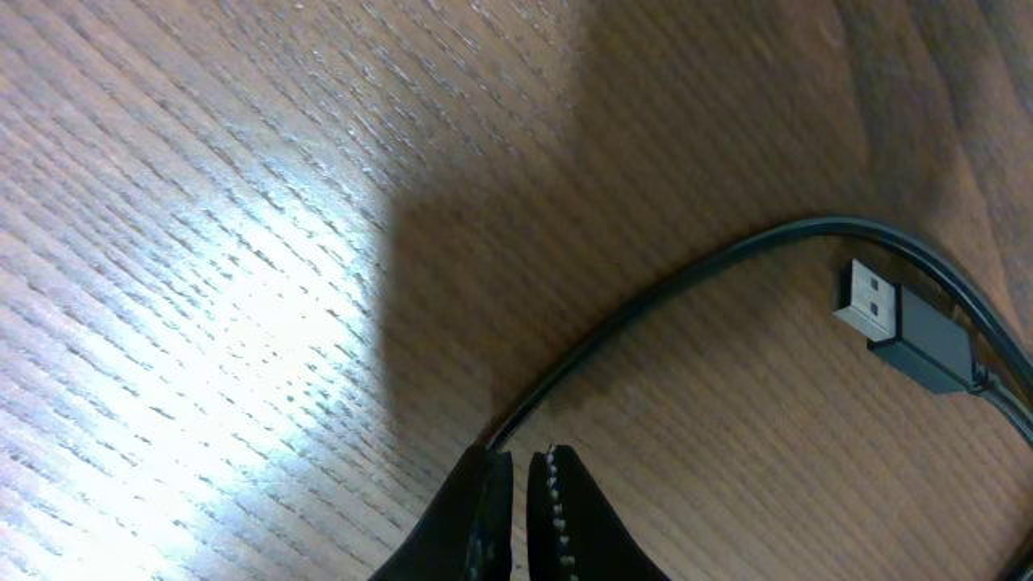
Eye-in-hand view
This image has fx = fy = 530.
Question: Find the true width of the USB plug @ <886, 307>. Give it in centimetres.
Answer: 1.4cm

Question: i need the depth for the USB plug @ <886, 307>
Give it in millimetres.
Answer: 105mm

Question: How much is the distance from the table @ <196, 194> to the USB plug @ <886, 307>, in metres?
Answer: 0.133m

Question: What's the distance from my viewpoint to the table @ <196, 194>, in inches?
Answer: 3.6in

